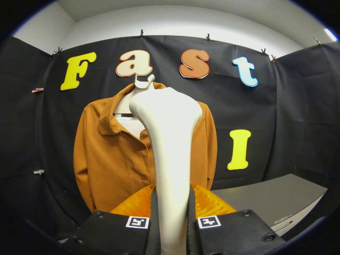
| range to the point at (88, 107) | 36 cm. |
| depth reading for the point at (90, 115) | 35 cm. |
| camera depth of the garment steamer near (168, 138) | 12 cm. |
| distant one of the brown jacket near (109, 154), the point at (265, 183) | The point at (265, 183). |
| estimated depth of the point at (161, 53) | 74 cm. |
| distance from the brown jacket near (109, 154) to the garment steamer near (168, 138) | 28 cm. |
